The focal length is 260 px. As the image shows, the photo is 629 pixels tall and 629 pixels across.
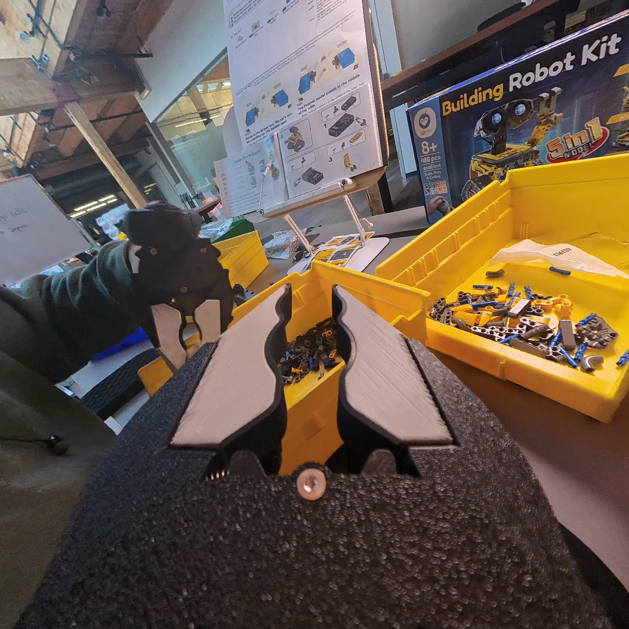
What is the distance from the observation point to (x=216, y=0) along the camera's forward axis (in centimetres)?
346.4

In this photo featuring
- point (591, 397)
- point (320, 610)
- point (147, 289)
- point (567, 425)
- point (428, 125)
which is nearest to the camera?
point (320, 610)

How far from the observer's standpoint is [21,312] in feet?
1.08

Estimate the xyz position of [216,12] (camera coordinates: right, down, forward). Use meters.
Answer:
(-1.318, -4.070, 3.558)

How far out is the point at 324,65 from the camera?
446 millimetres

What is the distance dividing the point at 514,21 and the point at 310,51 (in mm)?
1314

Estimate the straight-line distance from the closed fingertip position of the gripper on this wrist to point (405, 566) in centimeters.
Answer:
12.4

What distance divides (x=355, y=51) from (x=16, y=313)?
0.61 m

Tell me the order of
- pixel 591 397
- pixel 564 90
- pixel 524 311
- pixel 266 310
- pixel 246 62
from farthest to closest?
pixel 246 62
pixel 564 90
pixel 524 311
pixel 591 397
pixel 266 310

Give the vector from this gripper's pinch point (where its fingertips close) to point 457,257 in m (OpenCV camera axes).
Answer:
(0.197, -0.065, 0.211)

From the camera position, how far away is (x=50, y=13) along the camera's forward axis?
337.1cm

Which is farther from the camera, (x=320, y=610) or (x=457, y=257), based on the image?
(x=457, y=257)

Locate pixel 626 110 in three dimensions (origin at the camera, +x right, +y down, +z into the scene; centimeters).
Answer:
(35.8, -23.4, 30.3)

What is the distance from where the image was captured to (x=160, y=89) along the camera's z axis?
4778mm

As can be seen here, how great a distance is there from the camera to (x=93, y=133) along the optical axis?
14.949 feet

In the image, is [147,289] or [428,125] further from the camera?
[428,125]

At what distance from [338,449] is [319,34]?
627 mm

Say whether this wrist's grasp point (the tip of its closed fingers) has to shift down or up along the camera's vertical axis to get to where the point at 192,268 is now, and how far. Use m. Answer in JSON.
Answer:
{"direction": "up", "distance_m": 0.031}

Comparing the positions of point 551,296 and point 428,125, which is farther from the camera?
point 428,125

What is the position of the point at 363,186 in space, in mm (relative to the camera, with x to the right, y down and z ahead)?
(88, -228, 471)

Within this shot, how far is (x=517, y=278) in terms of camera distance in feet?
1.12

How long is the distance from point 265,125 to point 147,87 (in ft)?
21.43

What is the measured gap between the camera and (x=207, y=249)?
0.27m

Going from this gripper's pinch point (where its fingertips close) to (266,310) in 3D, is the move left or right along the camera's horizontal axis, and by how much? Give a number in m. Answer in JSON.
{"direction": "left", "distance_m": 0.021}

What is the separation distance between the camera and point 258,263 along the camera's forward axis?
2.445 feet

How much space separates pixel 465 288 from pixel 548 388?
0.20 meters
